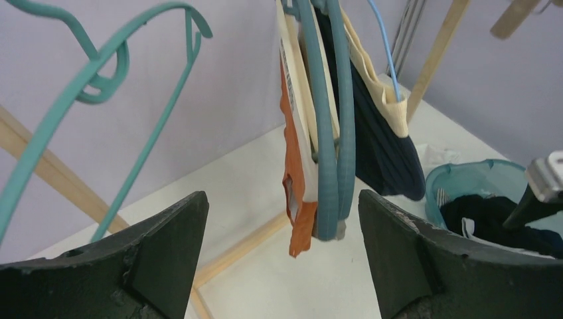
Measured from the camera, the spot at pixel (x=414, y=165) is 28.5 cm away.
The extra depth of the spot at pixel (x=457, y=89) over the spot at pixel (x=372, y=84) is 51.5 cm.
The spot at pixel (x=247, y=207) is at a depth of 65.7 cm.
